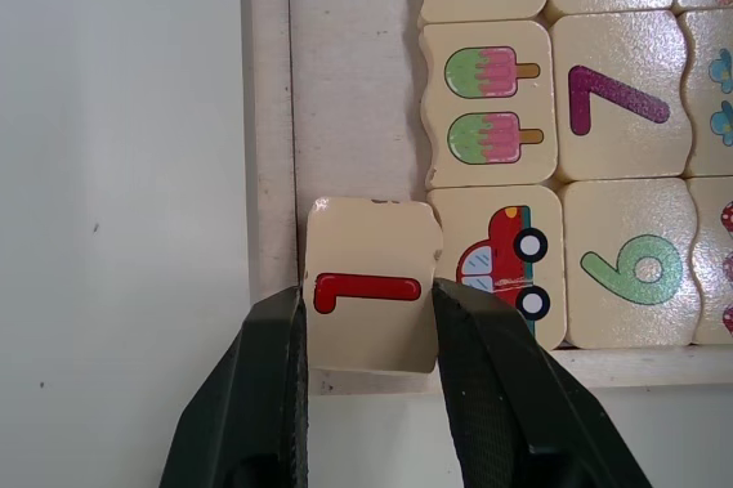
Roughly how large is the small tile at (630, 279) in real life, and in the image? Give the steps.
Actual size ≈ 3.6 cm
Endpoints: (627, 181), (633, 347)
Size in the image = √((633 − 627)² + (347 − 181)²) = 166 px
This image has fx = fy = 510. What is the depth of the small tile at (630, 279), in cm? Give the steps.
Depth = focal length × actual size / size in the image = 510 × 3.6 / 166 = 11.1 cm
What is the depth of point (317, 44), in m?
0.111
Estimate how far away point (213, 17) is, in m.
0.111
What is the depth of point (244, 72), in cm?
11.1
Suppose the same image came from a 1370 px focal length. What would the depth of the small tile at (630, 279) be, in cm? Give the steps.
Depth = focal length × actual size / size in the image = 1370 × 3.6 / 166 = 29.7 cm
